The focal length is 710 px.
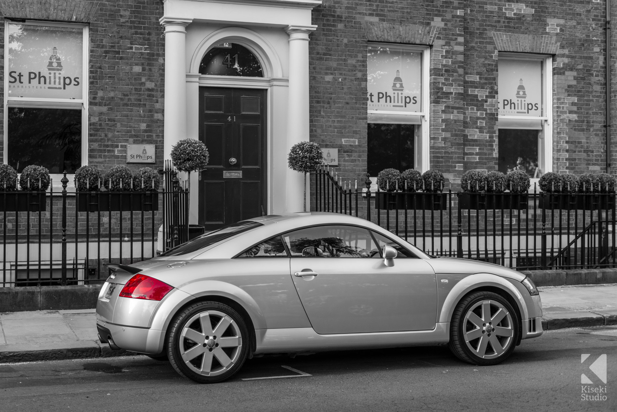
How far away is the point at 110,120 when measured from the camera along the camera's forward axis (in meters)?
11.2

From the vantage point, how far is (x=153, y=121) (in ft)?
37.3

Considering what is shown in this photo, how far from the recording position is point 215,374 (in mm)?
5629

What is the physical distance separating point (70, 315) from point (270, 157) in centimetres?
464

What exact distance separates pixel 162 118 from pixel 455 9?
5706mm

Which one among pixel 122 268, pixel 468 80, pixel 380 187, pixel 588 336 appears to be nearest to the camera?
pixel 122 268

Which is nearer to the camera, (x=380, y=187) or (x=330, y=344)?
(x=330, y=344)

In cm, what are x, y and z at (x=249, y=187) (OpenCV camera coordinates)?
(-99, -31, 1197)

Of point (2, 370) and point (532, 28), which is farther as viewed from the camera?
point (532, 28)

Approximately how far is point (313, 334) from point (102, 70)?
696cm

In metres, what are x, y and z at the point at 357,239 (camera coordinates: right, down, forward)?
(0.44, 0.30, 6.33)

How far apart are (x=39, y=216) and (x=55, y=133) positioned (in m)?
2.94

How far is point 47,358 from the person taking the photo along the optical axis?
265 inches

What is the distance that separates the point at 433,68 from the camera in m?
12.9

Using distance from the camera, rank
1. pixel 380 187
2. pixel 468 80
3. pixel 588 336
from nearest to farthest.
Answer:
pixel 588 336 → pixel 380 187 → pixel 468 80

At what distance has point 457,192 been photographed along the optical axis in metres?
10.5

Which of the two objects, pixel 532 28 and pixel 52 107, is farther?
pixel 532 28

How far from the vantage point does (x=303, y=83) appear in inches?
462

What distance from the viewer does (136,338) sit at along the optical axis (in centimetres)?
556

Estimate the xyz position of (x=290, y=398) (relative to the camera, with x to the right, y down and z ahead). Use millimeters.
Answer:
(-132, 1424, 5254)

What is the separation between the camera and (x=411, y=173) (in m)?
10.8

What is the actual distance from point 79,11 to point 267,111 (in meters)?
3.35

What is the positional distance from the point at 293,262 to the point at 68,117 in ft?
21.9
